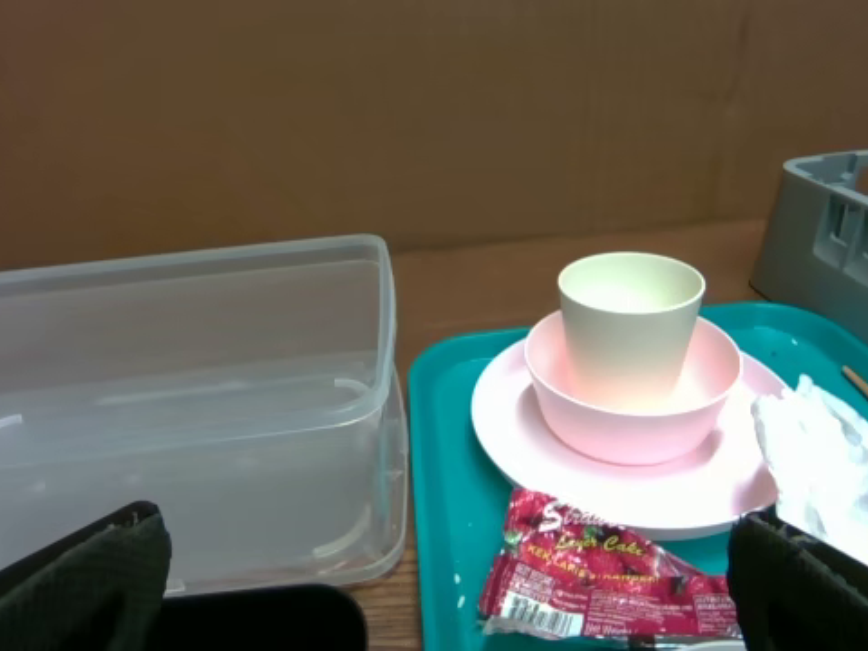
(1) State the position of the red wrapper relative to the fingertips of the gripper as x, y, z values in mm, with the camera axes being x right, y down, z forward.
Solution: (58, 77, 160)
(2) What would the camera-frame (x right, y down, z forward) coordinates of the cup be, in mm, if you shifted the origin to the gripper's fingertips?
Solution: (103, -55, 247)
